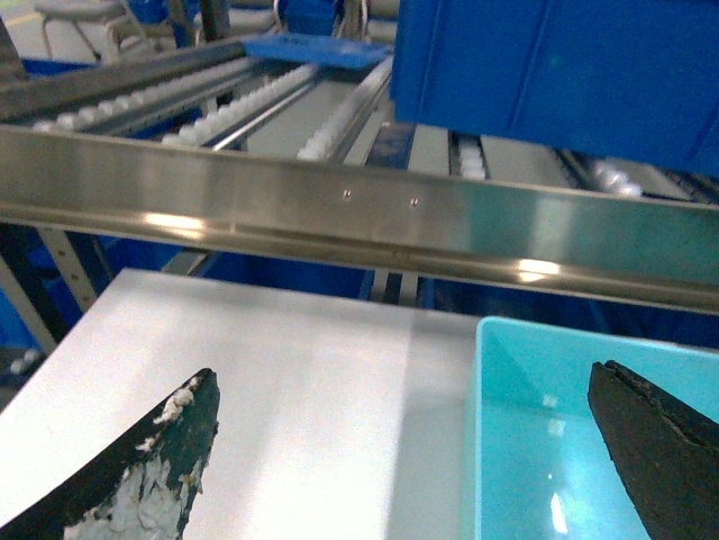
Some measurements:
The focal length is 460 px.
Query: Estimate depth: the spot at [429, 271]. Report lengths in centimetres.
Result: 42.3 centimetres from the camera.
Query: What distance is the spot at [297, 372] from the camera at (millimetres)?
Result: Maybe 432 millimetres.
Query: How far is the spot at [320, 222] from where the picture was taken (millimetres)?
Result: Maybe 409 millimetres.
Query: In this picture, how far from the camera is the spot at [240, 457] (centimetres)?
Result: Depth: 37.0 centimetres.
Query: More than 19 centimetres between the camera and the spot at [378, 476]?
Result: Yes.
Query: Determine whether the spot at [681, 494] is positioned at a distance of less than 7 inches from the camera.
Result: Yes.
